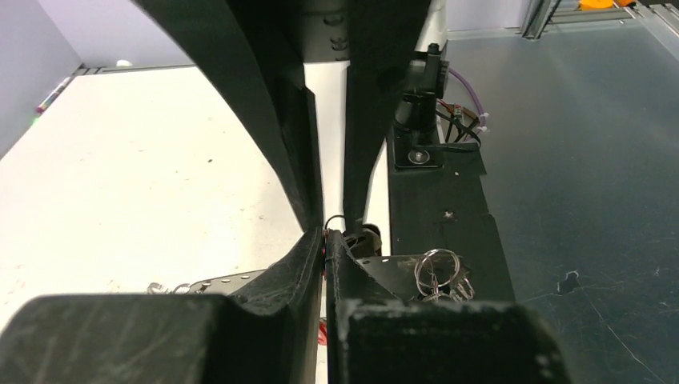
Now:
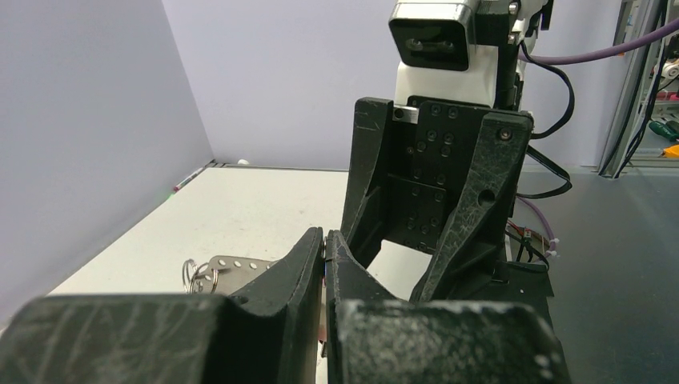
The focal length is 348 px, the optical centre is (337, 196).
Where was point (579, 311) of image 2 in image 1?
[509, 185]
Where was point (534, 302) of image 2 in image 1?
[469, 183]
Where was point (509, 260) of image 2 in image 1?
[442, 142]
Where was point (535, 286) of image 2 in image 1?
[468, 165]
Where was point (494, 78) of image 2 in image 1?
moved
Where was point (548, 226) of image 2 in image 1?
[477, 101]
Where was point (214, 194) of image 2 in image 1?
[96, 111]
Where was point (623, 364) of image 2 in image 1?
[546, 228]
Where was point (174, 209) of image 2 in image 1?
[46, 137]
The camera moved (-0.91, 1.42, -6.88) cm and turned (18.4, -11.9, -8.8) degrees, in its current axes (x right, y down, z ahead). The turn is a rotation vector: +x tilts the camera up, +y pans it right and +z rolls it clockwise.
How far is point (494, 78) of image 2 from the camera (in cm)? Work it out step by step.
Match in image 1: it moved, so can't triangulate
Estimated depth ≈ 18.8 cm
